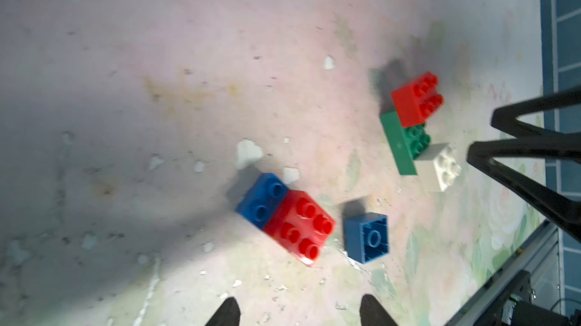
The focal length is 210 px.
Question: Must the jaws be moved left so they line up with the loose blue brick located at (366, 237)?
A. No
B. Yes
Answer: A

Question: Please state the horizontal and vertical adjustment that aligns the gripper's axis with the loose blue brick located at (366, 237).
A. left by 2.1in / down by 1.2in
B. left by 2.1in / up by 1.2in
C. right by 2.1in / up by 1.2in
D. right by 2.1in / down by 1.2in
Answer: D

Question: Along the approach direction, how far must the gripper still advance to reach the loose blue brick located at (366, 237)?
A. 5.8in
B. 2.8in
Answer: B

